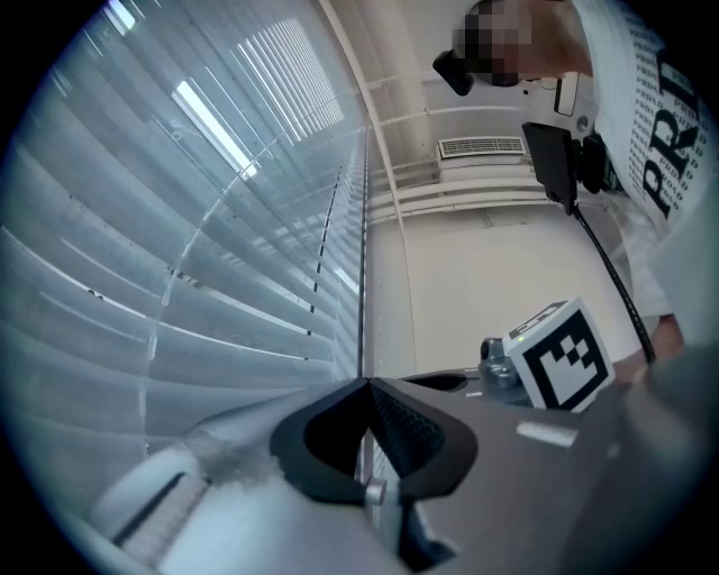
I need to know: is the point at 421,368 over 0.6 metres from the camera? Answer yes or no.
Yes.
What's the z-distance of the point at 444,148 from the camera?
~1.13 metres.
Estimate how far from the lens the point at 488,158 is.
~1.15 metres.
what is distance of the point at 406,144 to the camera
~1.25 metres.
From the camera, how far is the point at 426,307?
~1.43 metres.
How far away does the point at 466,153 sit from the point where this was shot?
~1.12 metres.
